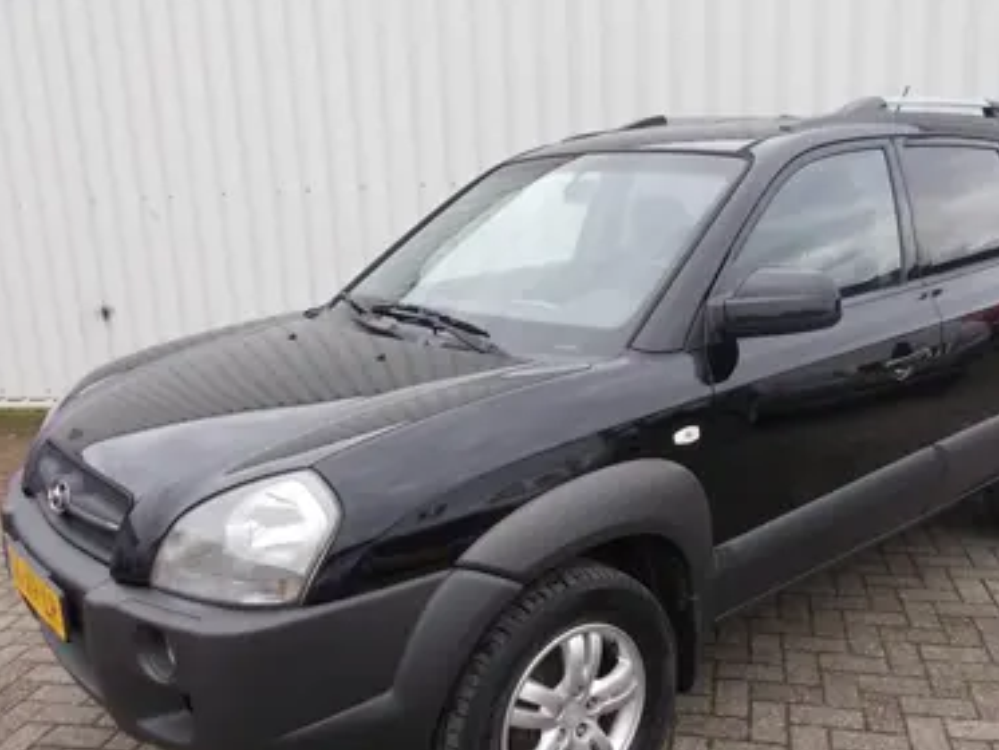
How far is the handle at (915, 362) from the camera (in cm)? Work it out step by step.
Endpoints: (887, 370), (938, 352)
Real size ≈ 16.0 cm
Size in the image = √((938 − 887)² + (370 − 352)²) = 54 px
Focal length ≈ 960 px
Distance = focal length × real size / size in the image = 960 × 16.0 / 54 = 284.4 cm
